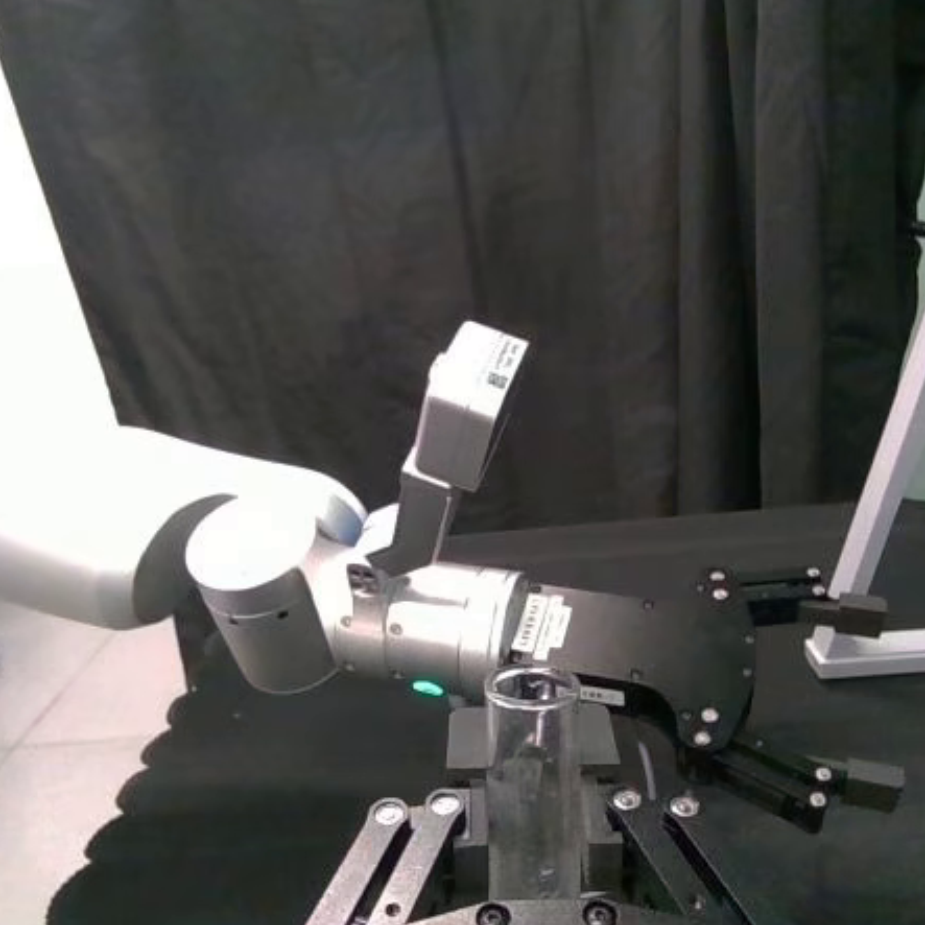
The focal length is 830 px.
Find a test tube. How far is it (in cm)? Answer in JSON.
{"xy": [535, 825], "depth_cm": 14.5}
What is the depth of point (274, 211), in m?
1.205
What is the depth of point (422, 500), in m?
0.290
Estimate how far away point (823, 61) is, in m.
0.729
